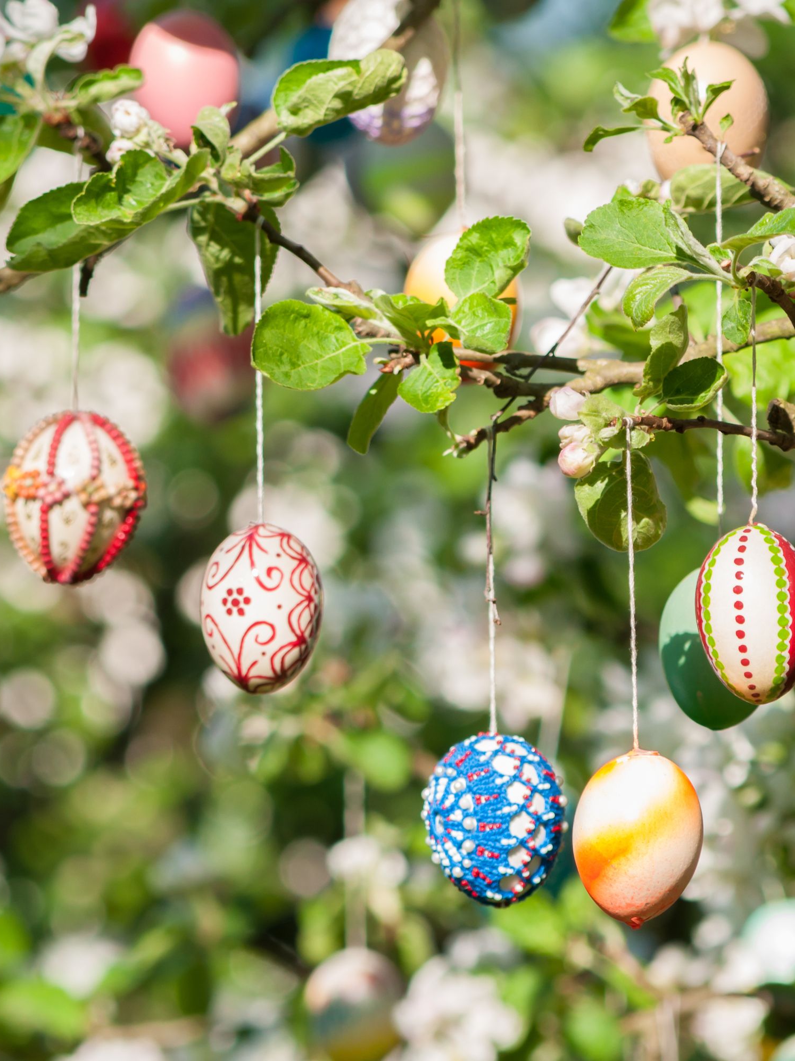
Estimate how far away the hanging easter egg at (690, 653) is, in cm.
133.2
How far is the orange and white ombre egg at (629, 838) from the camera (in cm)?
126.0
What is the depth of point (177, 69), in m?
1.437
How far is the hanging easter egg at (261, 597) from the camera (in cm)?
130.6
